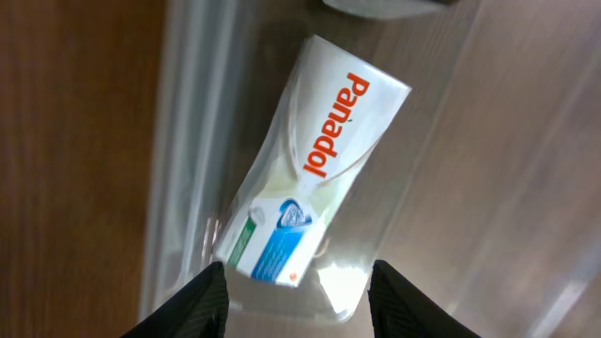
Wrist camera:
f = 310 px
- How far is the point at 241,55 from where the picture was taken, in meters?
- 0.159m.
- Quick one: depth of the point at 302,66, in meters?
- 0.134m.
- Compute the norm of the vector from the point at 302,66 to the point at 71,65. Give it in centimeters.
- 11.9cm.
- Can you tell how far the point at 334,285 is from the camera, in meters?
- 0.223m.
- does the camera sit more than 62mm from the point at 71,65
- Yes.
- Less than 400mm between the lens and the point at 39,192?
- Yes.
